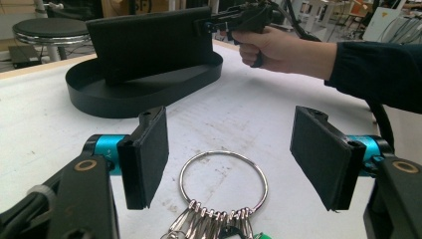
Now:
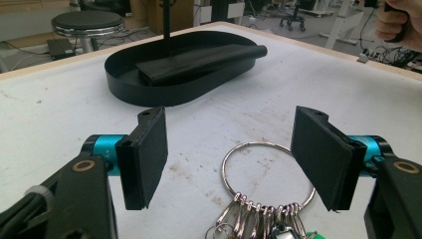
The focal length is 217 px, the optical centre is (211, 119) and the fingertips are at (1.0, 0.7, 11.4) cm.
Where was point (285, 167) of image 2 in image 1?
[241, 174]
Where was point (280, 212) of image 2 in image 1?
[231, 217]
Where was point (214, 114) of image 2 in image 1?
[177, 124]
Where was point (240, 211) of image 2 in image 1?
[193, 218]
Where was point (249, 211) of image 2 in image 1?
[202, 217]
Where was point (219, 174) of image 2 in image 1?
[177, 183]
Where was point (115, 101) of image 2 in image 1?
[77, 112]
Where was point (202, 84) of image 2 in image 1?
[168, 94]
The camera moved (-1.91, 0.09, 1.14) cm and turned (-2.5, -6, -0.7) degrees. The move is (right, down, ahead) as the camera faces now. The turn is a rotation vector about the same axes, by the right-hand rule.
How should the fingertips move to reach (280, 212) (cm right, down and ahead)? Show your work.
Same point in image 1: (231, 217)
Lens distortion: small
Corrected for the turn = (231, 217) rotated by (2.5, 6, 0.7) degrees = (252, 208)
Shift in x = 252 - 280 = -28 px
Pixels from centre = 252 - 211 = 41 px
Depth = (focal length * move right - pixels from centre * move ahead) / shift = (217 * (-1.91) - 41 * 1.14) / (-28) = (-414.47 - 46.74) / (-28) = -461.21 / (-28) = 16.5 cm
Right of the camera = (x - centre x) * depth / focal length = (280 - 211) * 16.5 / 217 = 5.2 cm
Down from the camera = (y - centre y) * depth / focal length = (212 - 119) * 16.5 / 217 = 7.1 cm
Offset = (right, down, depth) - fingertips = (5.2, 7.1, 16.5) - (1.0, 0.7, 11.4) = (4.2, 6.4, 5.1) cm
Between the fingers? no
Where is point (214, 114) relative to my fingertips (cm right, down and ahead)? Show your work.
Same point in image 1: (177, 124)
Lens distortion: small
Corrected for the turn = (177, 124) rotated by (2.5, 6, 0.7) degrees = (200, 114)
Shift in x = 200 - 214 = -14 px
Pixels from centre = 200 - 211 = -11 px
Depth = (focal length * move right - pixels from centre * move ahead) / shift = (217 * (-1.91) - (-11) * 1.14) / (-14) = (-414.47 - (-12.54)) / (-14) = -401.93 / (-14) = 28.7 cm
Right of the camera = (x - centre x) * depth / focal length = (214 - 211) * 28.7 / 217 = 0.4 cm
Down from the camera = (y - centre y) * depth / focal length = (114 - 119) * 28.7 / 217 = -0.7 cm
Offset = (right, down, depth) - fingertips = (0.4, -0.7, 28.7) - (1.0, 0.7, 11.4) = (-0.6, -1.4, 17.3) cm
Between the fingers? no
